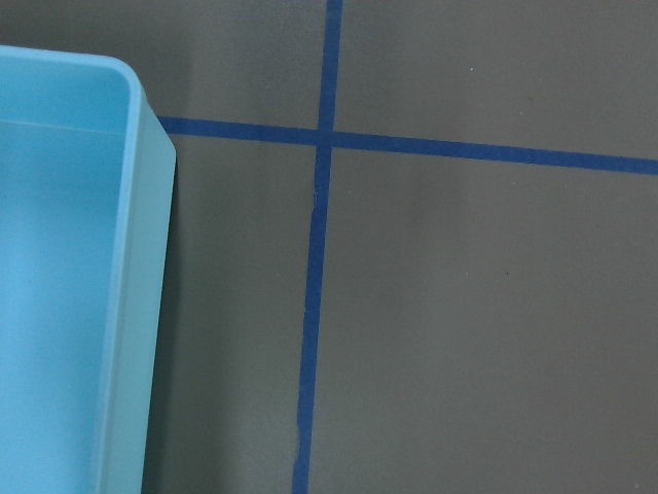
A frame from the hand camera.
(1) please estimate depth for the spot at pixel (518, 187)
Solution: 0.319 m
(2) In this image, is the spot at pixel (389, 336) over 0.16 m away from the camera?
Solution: yes
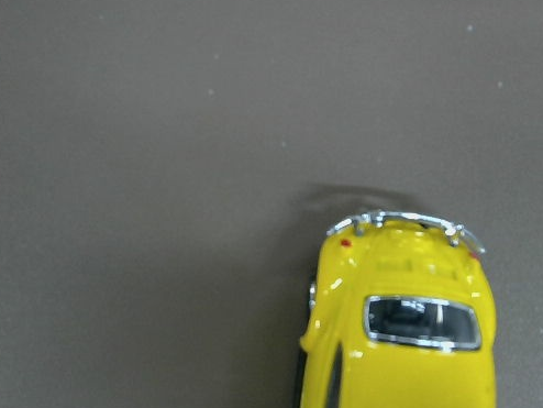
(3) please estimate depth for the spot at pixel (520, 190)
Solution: 0.144 m
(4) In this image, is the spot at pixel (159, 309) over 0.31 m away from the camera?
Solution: no
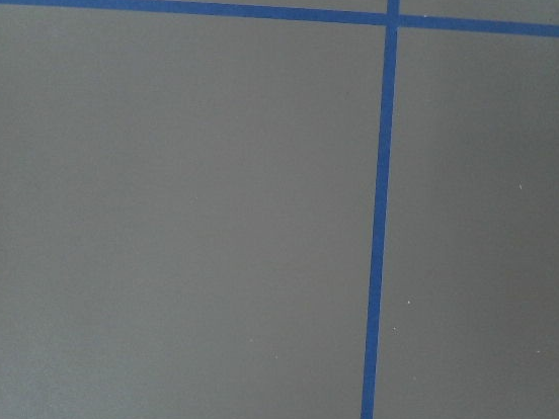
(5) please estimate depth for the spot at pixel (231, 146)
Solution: 0.386 m
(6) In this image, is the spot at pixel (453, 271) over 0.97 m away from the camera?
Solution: no
